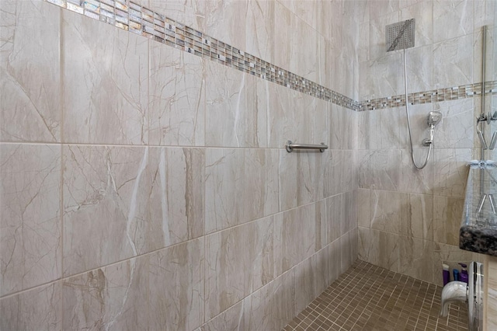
distance camera the square rain shower head
Give it in centimeters.
213 centimetres.
